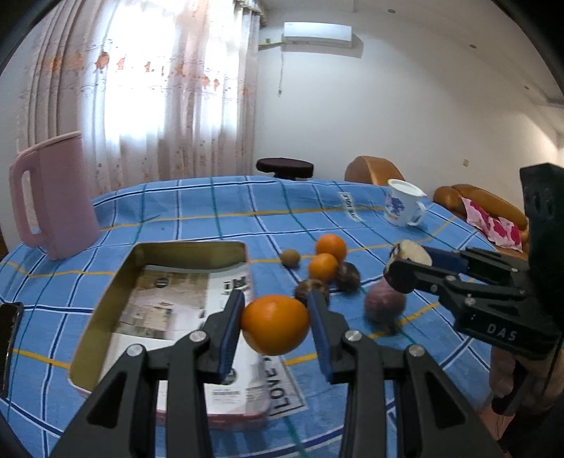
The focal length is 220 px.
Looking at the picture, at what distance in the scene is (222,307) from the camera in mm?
221

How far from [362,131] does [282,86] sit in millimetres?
1096

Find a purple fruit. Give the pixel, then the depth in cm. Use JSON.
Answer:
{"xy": [384, 304], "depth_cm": 19.3}

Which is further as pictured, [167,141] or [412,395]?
[167,141]

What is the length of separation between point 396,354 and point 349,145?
2635mm

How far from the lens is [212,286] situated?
249mm

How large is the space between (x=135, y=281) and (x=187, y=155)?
1.421 metres

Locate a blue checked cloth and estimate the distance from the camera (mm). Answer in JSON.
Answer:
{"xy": [211, 208], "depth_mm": 422}

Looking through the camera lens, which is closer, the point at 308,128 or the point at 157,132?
the point at 157,132

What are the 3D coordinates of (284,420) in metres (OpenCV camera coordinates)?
(0.007, 0.135, 0.121)

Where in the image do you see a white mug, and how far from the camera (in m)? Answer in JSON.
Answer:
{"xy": [404, 208], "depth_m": 0.444}

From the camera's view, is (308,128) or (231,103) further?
(308,128)

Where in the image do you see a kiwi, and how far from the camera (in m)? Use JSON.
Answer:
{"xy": [290, 257], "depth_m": 0.293}

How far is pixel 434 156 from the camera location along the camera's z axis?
2014mm

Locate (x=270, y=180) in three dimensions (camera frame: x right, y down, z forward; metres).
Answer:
(-0.013, -0.138, 0.478)

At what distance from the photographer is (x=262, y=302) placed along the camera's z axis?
0.108 m

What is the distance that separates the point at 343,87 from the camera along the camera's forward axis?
6.391ft

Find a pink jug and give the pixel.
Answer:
(53, 197)

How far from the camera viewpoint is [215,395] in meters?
0.134

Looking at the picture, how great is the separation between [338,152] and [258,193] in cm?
225.5

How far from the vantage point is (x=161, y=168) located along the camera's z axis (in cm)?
122.9

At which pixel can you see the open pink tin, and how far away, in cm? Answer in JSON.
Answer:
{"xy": [158, 254], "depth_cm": 25.3}

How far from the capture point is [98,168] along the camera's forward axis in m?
0.720
